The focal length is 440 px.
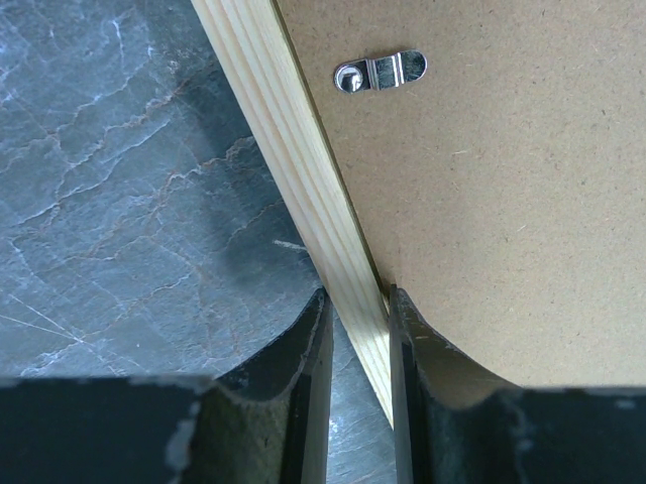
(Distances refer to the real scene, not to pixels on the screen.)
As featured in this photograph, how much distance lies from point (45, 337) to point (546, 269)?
0.179m

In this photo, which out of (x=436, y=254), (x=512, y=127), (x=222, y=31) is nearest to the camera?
(x=222, y=31)

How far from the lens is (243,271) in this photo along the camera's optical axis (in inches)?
5.92

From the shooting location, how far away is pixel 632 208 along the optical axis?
150mm

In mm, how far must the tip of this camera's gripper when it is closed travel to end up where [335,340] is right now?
35

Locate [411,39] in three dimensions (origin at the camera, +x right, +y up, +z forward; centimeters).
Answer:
(2.4, 5.5, 11.6)

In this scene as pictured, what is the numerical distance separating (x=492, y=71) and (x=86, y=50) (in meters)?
0.106

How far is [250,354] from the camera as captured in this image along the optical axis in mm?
170

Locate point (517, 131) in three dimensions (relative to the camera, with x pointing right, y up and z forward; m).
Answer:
(0.061, 0.035, 0.131)

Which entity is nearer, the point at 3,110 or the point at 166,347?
the point at 3,110

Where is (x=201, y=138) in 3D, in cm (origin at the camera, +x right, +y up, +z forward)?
(-3.3, 2.9, 12.6)

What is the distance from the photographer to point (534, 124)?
0.131 meters

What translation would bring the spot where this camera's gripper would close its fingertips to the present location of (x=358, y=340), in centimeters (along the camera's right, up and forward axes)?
(0.0, -1.7, 1.1)

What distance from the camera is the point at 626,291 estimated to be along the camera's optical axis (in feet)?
0.563

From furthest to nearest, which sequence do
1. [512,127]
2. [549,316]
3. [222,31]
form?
[549,316], [512,127], [222,31]

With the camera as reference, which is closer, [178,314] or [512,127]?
[512,127]

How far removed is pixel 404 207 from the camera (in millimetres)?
143

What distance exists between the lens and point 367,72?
4.65 inches

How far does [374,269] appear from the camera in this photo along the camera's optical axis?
0.150 meters

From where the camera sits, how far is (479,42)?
0.384 ft

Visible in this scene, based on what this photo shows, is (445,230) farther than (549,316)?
No

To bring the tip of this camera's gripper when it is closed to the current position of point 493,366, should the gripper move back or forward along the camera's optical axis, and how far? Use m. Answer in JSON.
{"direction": "forward", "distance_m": 0.038}

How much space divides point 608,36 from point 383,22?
2.66 inches

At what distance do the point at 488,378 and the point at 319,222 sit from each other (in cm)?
7.3

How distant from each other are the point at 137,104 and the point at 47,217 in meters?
0.043

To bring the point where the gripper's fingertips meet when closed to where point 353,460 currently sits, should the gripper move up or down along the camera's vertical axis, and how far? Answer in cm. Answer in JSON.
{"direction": "down", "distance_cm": 9.0}

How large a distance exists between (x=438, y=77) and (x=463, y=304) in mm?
87
